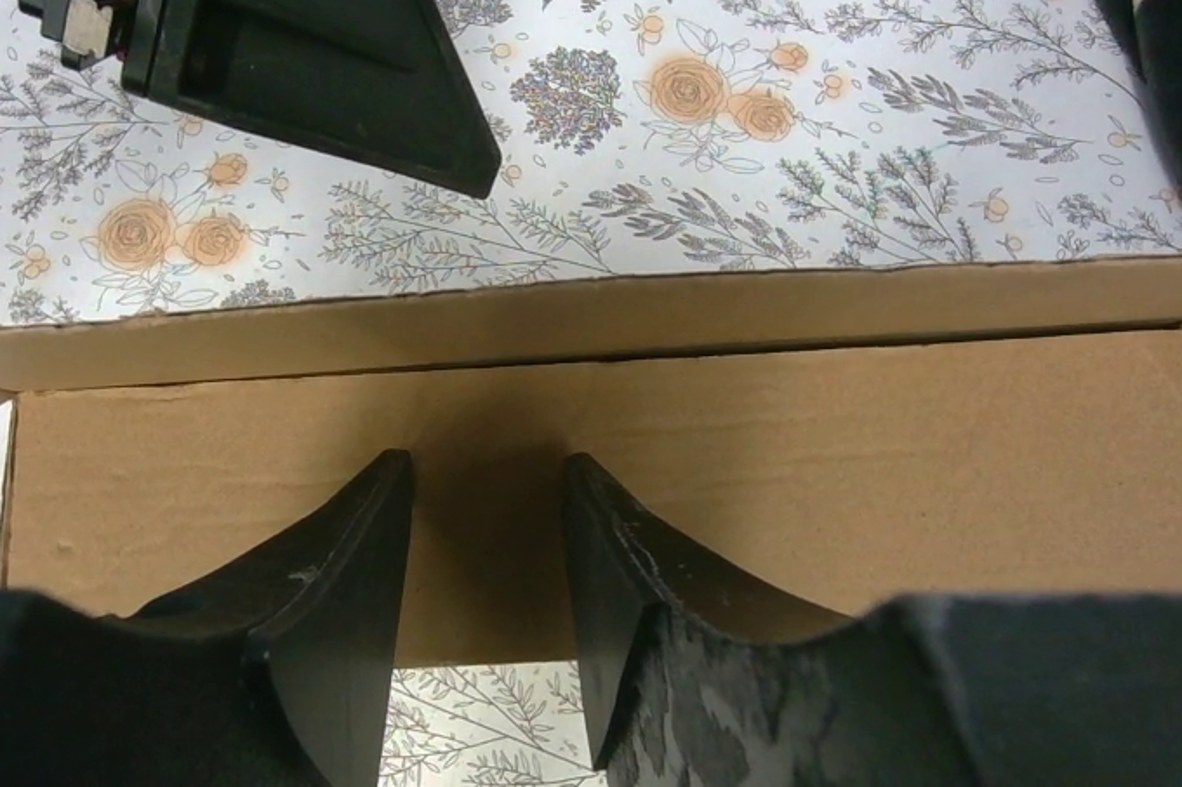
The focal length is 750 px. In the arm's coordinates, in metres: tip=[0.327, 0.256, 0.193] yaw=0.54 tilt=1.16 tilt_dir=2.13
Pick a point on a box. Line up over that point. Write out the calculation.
Box: pixel (934, 426)
Going straight down, the gripper lands at: (486, 475)
Gap right in the image ≈ 0.093 m
Gap up in the image ≈ 0.009 m
Image right, in the arm's axes = (cos(yaw), sin(yaw)) = (cos(0.54), sin(0.54)) = (0.858, 0.514)
Image up, in the arm's axes = (-sin(yaw), cos(yaw)) = (-0.514, 0.858)
Move = gap right × image right + gap up × image up = 0.093 × (0.858, 0.514) + 0.009 × (-0.514, 0.858) = (0.075, 0.056) m
Target = tip + move = (0.327, 0.256) + (0.075, 0.056) = (0.402, 0.312) m
Length of the move = √(0.075² + 0.056²) = 0.094 m
Already lined up (within 0.02 m)? 0.094 ≥ 0.02, so no
